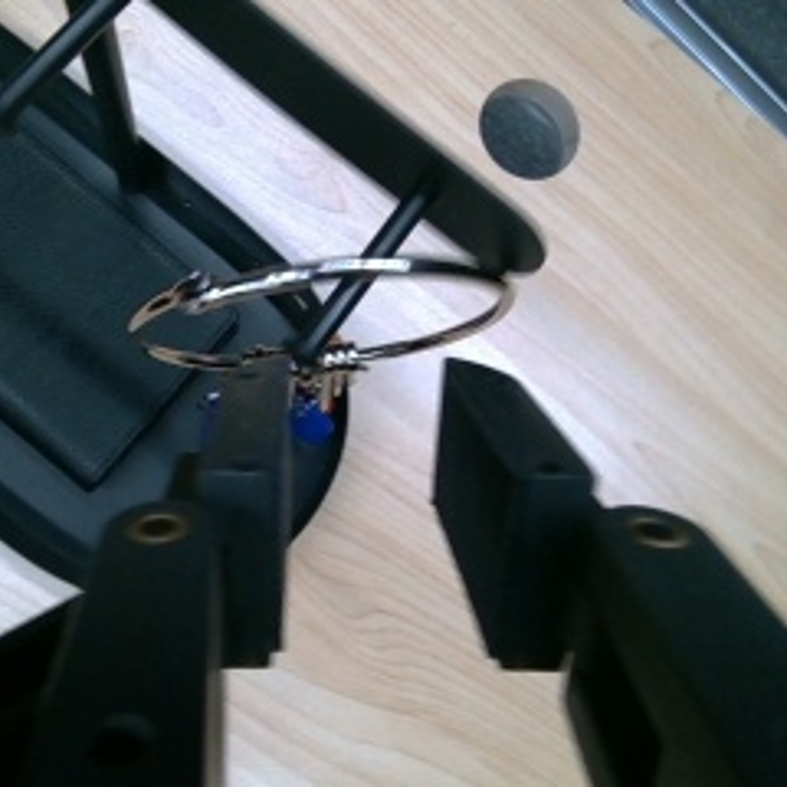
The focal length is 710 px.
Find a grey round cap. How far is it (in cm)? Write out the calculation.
Position in the image: (526, 129)
Opposite edges: (480, 129), (578, 129)
Apparent size = 578 − 480 = 98 px
True size ≈ 4.8 cm
Depth = focal length × true size / apparent size = 710 × 4.8 / 98 = 34.8 cm
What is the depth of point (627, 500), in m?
0.329
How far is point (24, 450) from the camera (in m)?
0.295
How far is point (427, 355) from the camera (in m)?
0.322
